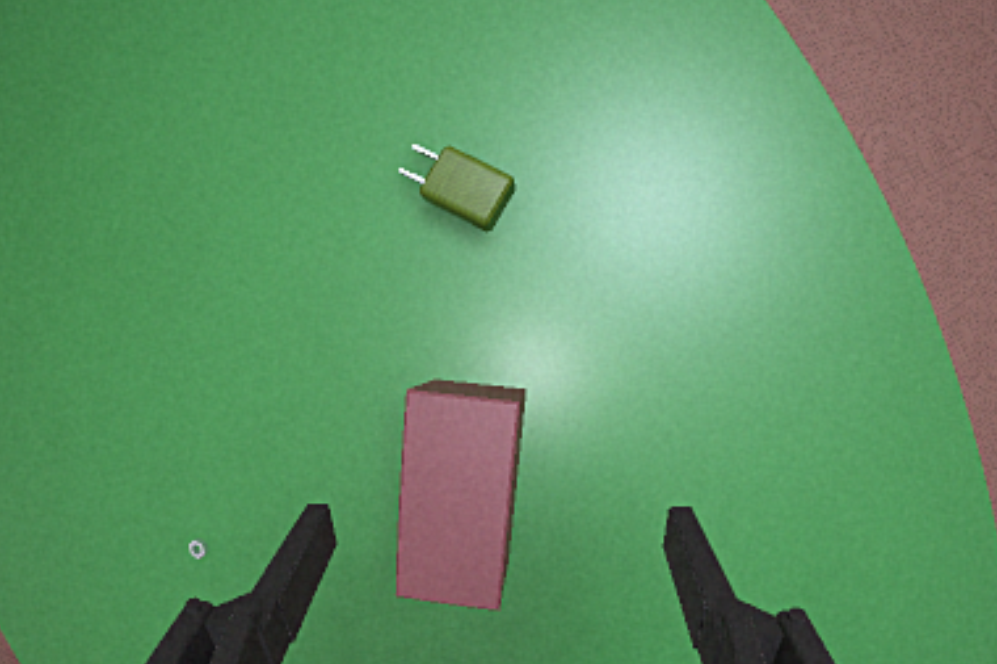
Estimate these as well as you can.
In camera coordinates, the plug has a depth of 23 centimeters.
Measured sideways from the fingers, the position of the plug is 2 centimeters left.
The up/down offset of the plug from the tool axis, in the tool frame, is 9 centimeters up.
